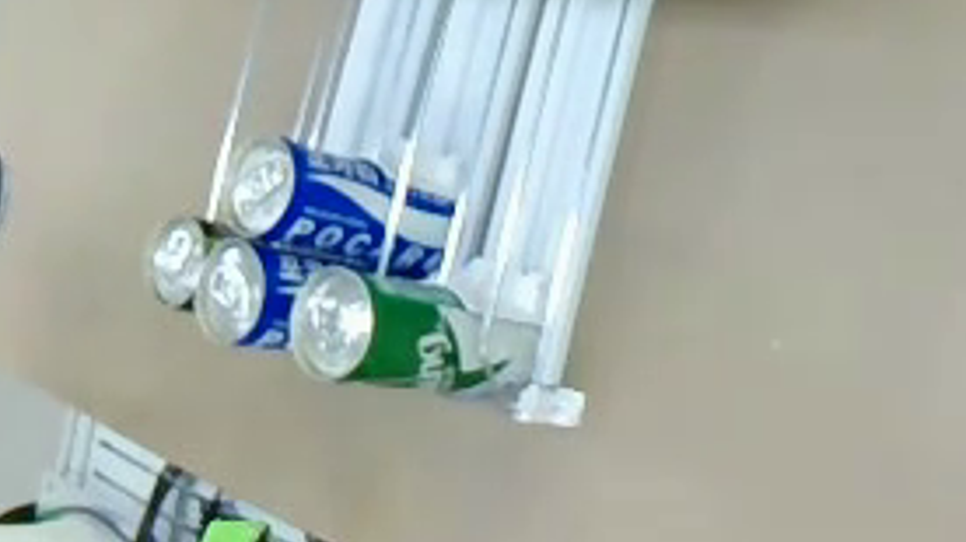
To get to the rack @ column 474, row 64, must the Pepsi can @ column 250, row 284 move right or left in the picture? Right
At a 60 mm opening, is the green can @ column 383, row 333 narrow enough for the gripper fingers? Yes
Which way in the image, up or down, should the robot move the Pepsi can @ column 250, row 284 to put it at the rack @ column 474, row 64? Up
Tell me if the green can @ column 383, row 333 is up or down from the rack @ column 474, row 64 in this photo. Down
